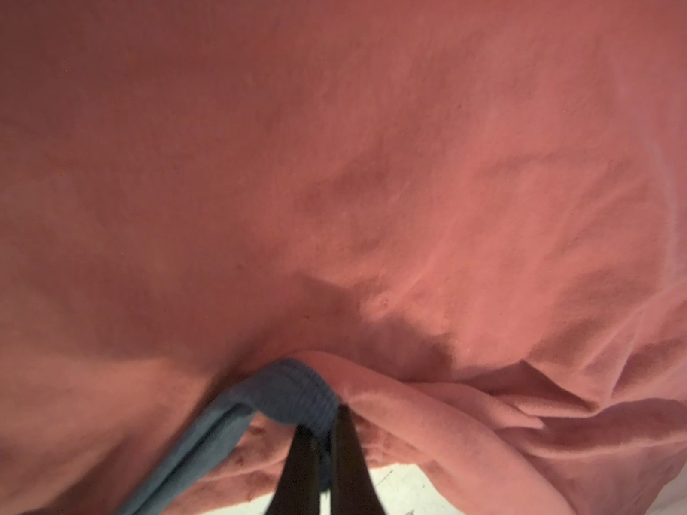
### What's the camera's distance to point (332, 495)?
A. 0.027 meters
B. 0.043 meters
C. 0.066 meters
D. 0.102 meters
C

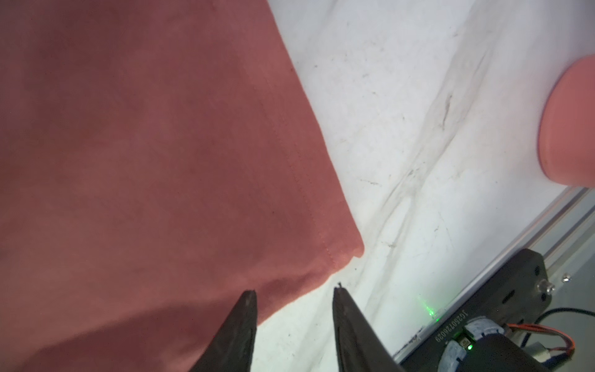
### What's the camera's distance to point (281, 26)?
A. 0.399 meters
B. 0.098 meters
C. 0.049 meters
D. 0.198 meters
B

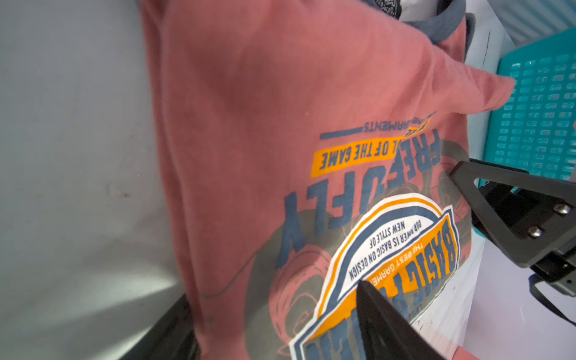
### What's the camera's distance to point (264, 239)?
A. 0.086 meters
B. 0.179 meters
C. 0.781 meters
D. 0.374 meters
A

